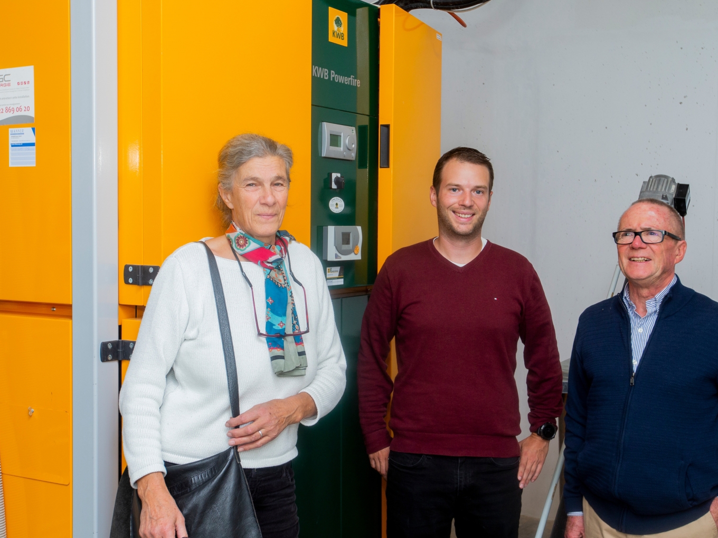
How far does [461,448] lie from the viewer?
2.27 m

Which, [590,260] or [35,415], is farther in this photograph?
[590,260]

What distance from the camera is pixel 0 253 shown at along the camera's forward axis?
209cm

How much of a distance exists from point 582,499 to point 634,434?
1.19ft

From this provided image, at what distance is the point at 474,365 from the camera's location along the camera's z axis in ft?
7.51

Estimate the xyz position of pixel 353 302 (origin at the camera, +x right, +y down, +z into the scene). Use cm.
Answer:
(-2, 12, 268)

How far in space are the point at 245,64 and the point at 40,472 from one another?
1259mm

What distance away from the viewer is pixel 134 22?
6.37 feet

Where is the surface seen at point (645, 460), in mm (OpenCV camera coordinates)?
(702, 470, 1837)

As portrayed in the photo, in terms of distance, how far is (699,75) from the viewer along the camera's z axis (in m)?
3.73

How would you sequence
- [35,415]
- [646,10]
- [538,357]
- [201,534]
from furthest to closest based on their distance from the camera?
[646,10] > [538,357] > [35,415] > [201,534]

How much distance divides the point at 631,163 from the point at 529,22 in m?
0.96

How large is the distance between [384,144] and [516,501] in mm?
1316

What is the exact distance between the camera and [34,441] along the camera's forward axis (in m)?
2.06

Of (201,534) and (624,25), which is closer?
(201,534)

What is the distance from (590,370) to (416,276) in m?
0.62

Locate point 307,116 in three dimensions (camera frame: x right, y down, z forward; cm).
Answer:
(-16, -48, 239)

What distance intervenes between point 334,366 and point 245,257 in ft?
1.35

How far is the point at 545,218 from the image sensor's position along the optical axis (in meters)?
4.13

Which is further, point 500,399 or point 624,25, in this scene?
point 624,25

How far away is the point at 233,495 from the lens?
5.67 feet

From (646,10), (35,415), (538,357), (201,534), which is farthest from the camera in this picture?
(646,10)

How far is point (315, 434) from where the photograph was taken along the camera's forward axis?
2475 mm
